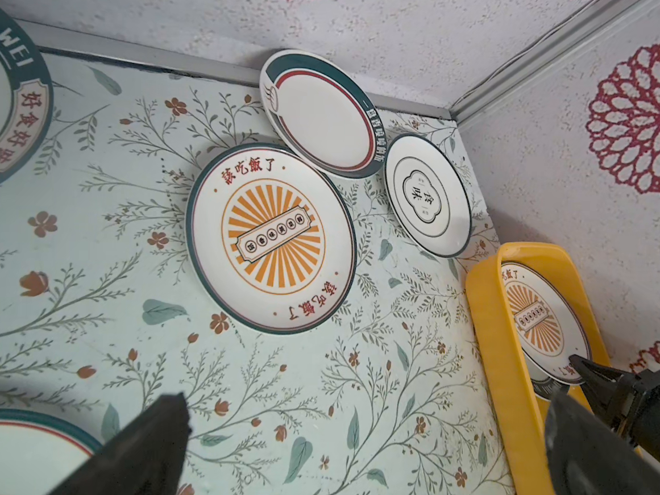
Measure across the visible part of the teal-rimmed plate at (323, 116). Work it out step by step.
True size ≈ 18.0 cm
Edges: (265, 62), (380, 167)
Size in the image = √((380 - 265)² + (167 - 62)²) = 156 px
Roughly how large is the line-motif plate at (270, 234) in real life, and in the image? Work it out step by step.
True size ≈ 17.7 cm
Edges: (231, 148), (309, 328)
Size in the image = √((309 - 231)² + (328 - 148)²) = 196 px
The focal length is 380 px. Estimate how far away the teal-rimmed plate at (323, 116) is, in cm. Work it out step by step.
Depth = focal length × true size / size in the image = 380 × 18.0 / 156 = 43.8 cm
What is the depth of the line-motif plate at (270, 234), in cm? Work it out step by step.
Depth = focal length × true size / size in the image = 380 × 17.7 / 196 = 34.3 cm
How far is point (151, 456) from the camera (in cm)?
7.8
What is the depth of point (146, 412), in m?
0.085
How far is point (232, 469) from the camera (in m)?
0.288
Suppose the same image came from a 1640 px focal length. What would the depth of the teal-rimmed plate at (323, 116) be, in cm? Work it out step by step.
Depth = focal length × true size / size in the image = 1640 × 18.0 / 156 = 189.2 cm
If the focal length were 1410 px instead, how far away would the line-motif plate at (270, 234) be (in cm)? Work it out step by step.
Depth = focal length × true size / size in the image = 1410 × 17.7 / 196 = 127.3 cm
